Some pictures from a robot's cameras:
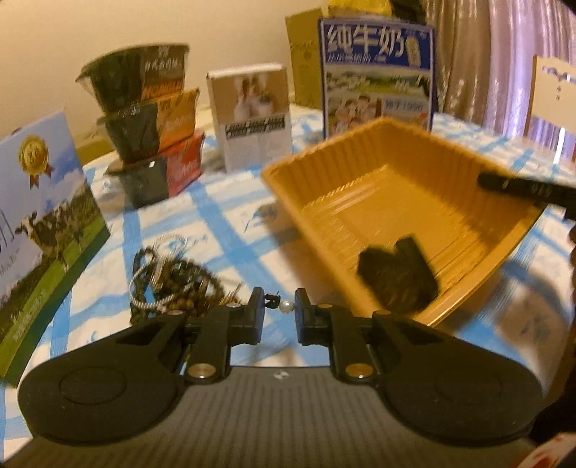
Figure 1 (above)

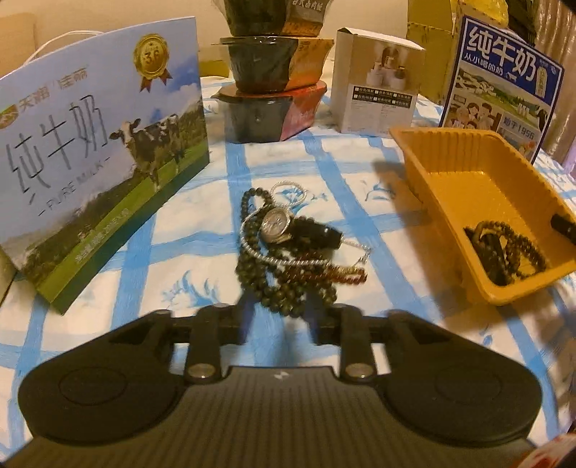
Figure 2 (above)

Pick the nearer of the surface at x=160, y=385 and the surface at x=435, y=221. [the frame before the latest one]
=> Should be the surface at x=160, y=385.
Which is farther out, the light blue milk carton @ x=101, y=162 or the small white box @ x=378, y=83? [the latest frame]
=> That's the small white box.
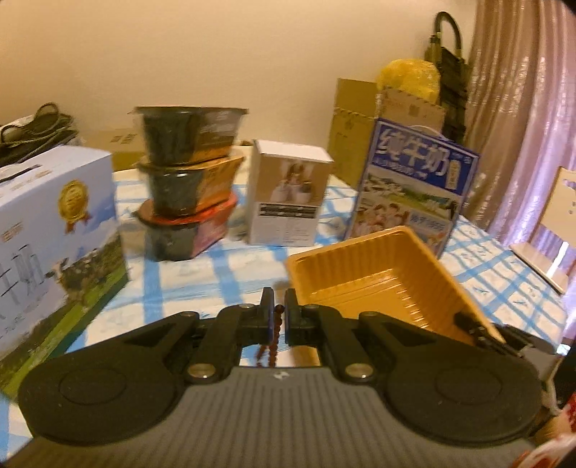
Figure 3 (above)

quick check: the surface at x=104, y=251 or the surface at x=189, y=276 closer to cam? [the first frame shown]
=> Pretty sure it's the surface at x=189, y=276.
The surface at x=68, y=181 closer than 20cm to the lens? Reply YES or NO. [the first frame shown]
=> NO
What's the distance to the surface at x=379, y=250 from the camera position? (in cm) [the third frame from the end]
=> Looks like 22.3cm.
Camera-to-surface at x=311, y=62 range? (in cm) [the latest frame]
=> Around 109.8cm.
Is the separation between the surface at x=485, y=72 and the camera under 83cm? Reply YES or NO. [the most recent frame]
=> NO
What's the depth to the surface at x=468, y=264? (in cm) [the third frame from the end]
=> I'd estimate 20.8cm.
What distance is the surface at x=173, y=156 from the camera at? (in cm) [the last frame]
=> Somewhere near 33.9cm.
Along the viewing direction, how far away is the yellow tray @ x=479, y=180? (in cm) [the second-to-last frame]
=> The yellow tray @ x=479, y=180 sits about 32.0cm away.
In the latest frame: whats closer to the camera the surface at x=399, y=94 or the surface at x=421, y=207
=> The surface at x=421, y=207, I think.
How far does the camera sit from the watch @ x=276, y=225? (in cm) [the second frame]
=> Approximately 23.7cm.
